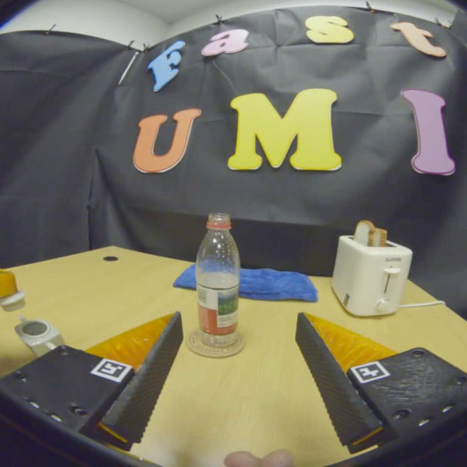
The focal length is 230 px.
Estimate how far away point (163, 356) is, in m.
0.093
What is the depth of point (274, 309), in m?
0.446
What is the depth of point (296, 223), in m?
0.640
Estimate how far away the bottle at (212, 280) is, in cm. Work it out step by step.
Physical size ≈ 5.6 cm
Edge pixels: (196, 280), (239, 280)
Size in pixels = 239 - 196 = 43 px
Distance = focal length × physical size / size in pixels = 230 × 5.6 / 43 = 30.0 cm
